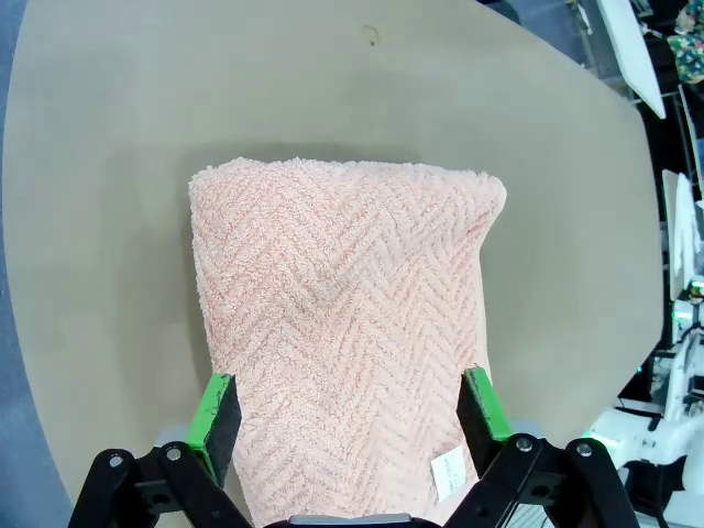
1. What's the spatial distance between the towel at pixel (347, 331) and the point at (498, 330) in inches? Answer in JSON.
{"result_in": 8.3}
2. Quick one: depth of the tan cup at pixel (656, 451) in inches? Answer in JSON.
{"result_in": null}
